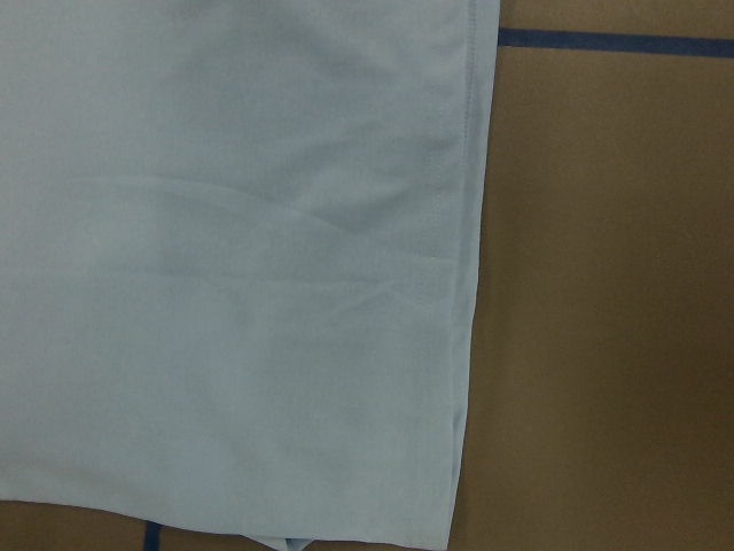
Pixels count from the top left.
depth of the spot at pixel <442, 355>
29.0 centimeters
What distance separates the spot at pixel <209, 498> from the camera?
30.1 centimeters
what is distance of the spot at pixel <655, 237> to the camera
28.2 centimeters
